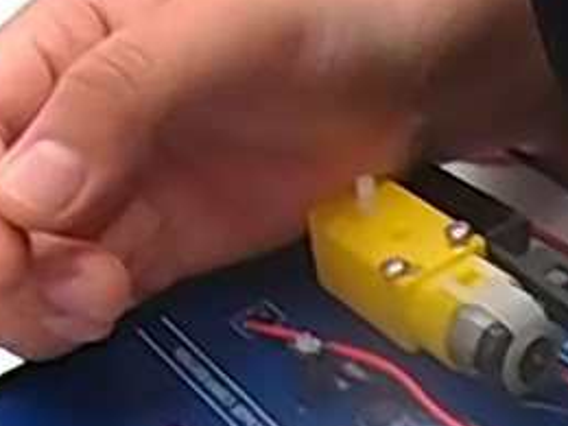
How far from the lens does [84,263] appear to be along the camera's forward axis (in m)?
0.234

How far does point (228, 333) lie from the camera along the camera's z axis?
29.5cm

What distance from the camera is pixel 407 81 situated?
0.963 feet

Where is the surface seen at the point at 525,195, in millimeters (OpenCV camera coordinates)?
(67, -5, 372)

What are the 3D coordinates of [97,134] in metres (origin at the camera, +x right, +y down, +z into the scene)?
(-0.031, -0.013, 0.229)

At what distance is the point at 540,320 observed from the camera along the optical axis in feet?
0.853

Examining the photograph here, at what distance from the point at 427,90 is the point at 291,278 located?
5.2 cm

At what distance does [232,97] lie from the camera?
0.813 ft

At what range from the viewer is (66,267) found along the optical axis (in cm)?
23.4

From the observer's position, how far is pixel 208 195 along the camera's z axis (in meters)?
0.291

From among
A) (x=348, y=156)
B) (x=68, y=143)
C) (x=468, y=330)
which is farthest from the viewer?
(x=348, y=156)

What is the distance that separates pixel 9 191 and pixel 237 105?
0.152 feet

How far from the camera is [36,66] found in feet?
0.850

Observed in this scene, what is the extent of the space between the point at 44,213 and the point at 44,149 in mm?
12

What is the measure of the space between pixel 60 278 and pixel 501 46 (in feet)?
0.437

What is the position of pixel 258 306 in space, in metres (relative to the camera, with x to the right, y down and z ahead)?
(-0.006, 0.021, 0.299)

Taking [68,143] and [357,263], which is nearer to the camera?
[68,143]

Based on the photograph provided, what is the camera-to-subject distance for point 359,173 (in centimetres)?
29.5

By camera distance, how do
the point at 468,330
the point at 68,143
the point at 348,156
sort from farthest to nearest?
the point at 348,156 → the point at 468,330 → the point at 68,143

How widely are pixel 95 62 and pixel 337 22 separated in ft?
0.178

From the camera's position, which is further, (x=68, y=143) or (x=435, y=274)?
(x=435, y=274)

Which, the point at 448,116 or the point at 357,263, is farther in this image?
the point at 448,116
